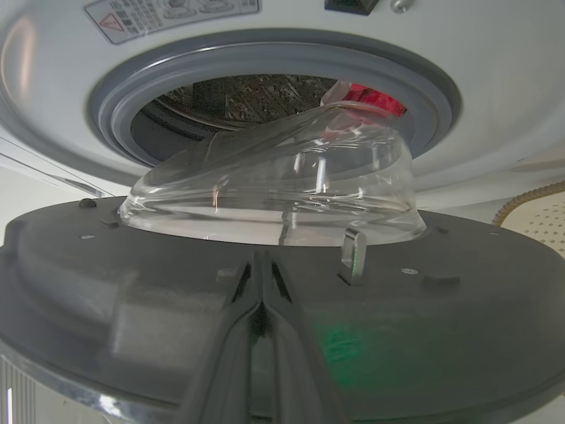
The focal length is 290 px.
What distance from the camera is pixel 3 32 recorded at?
0.134 m

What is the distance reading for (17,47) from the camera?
14.6 cm

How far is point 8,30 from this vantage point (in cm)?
13.4

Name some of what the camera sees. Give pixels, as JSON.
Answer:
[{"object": "gasket", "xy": [112, 105]}, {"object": "clothes", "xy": [370, 98]}, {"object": "latch hook", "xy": [354, 247]}]

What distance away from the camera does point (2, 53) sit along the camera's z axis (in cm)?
14.6

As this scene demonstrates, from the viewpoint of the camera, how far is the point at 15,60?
0.154 metres
